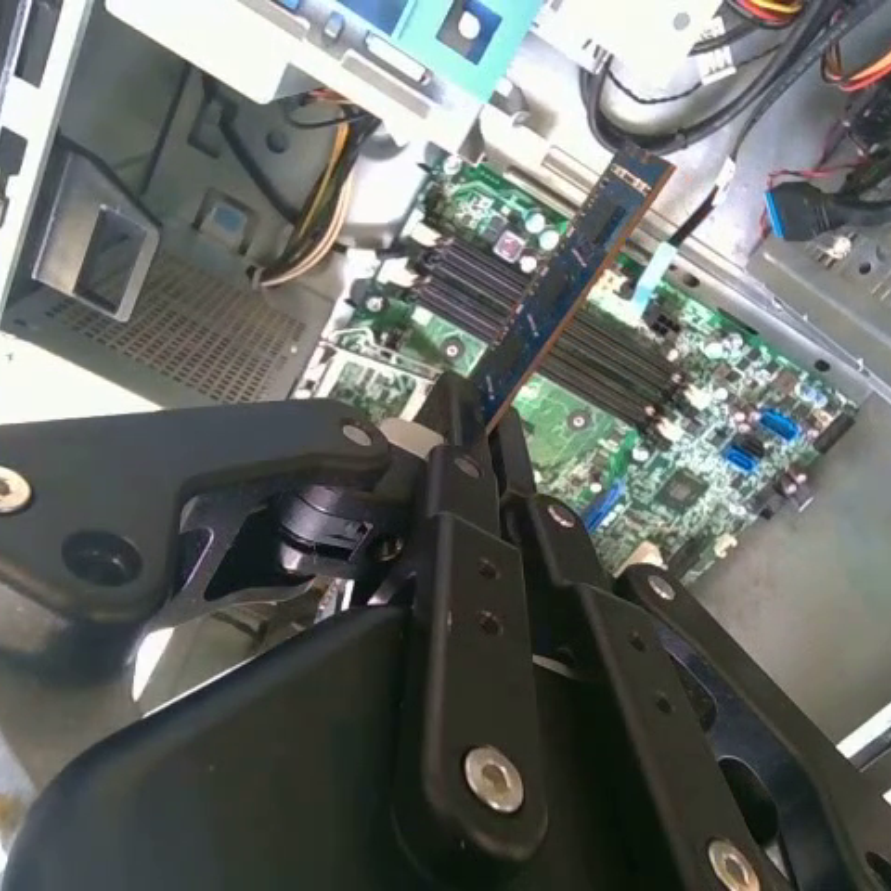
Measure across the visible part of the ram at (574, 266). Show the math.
True size ~ 6.2 cm
Edges: (464, 435), (649, 154)
Apparent size = sqrt((649 - 464)**2 + (435 - 154)**2) = 336 px
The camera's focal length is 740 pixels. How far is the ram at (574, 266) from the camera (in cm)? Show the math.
Depth = focal length * true size / apparent size = 740 * 6.2 / 336 = 13.7 cm
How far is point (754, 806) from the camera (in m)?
0.091
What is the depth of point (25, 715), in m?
0.062
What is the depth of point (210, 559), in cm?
9.4
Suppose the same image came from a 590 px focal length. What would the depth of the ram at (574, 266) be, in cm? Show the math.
Depth = focal length * true size / apparent size = 590 * 6.2 / 336 = 10.9 cm
